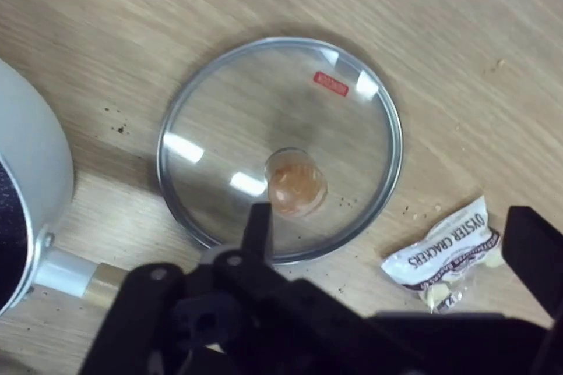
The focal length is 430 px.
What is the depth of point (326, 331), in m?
0.082
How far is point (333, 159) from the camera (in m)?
0.313
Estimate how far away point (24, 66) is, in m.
0.249
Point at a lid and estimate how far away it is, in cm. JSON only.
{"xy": [280, 135], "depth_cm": 29.9}
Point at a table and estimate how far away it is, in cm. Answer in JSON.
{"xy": [539, 153], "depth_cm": 35.3}
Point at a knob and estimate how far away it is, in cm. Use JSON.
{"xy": [296, 187], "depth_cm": 25.0}
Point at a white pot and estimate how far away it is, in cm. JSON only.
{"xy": [14, 122], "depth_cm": 20.9}
